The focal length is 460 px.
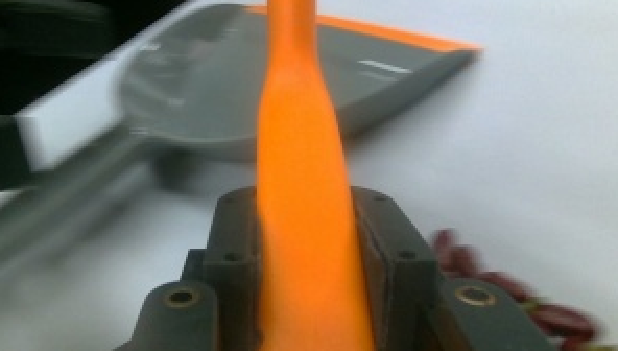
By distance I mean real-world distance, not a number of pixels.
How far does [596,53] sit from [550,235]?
0.104 meters

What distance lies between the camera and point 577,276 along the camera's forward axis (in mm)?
148

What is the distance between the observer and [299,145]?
0.091 m

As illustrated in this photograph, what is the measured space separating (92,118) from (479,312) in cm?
29.7

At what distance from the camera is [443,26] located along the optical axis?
0.871 ft

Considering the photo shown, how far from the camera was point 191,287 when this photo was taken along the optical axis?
0.070 m

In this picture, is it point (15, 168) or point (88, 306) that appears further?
point (88, 306)

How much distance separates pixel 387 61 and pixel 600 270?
142 mm

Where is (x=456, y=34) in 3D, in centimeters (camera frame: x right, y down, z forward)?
(7.8, -7.5, 25.6)

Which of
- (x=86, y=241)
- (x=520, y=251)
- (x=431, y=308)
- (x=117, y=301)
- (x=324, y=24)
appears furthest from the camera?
(x=324, y=24)

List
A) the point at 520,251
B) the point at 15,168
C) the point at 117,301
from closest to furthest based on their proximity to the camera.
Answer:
the point at 15,168
the point at 520,251
the point at 117,301

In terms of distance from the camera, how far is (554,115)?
198mm

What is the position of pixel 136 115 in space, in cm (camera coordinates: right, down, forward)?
(-8.7, -3.0, 22.4)

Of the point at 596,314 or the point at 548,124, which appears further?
the point at 548,124

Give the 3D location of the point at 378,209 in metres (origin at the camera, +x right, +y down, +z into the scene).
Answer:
(0.014, 0.007, 0.094)

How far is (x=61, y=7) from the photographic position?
18.6cm

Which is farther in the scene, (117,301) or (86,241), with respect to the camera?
(86,241)

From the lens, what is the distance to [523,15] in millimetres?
253

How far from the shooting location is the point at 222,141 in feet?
0.630

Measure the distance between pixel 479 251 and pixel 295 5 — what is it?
108mm

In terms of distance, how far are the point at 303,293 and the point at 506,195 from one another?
4.82 inches

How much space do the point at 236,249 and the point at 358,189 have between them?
0.040 m

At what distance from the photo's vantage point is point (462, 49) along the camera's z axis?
229 millimetres
